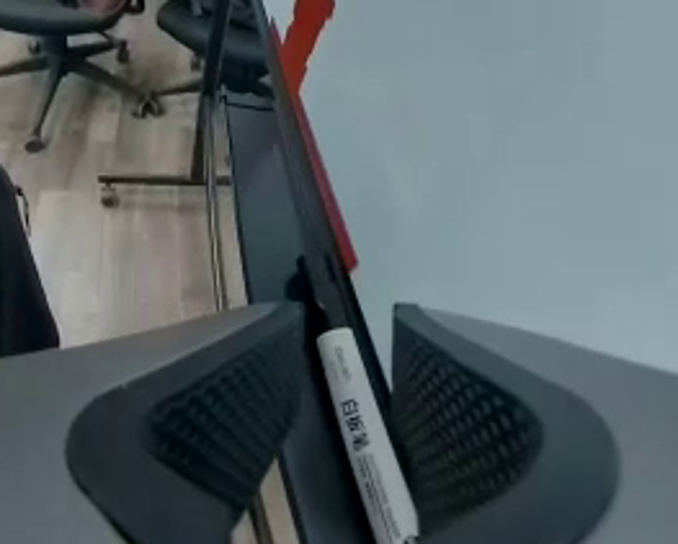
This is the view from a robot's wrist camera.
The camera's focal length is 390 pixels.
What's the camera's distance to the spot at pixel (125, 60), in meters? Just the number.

1.380

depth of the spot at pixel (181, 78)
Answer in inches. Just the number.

56.1

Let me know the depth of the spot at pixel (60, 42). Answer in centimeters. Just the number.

110.4

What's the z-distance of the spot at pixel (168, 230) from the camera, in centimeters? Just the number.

115.7

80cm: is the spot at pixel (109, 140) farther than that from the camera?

yes

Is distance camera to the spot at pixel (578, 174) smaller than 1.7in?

no

